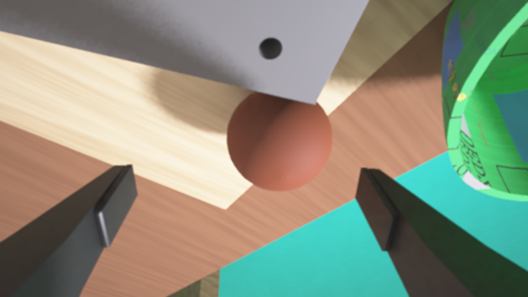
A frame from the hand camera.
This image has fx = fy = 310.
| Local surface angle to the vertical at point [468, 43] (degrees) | 22 |
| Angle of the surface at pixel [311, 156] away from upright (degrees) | 55 |
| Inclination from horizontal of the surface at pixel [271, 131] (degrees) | 50 |
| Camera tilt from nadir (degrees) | 44 |
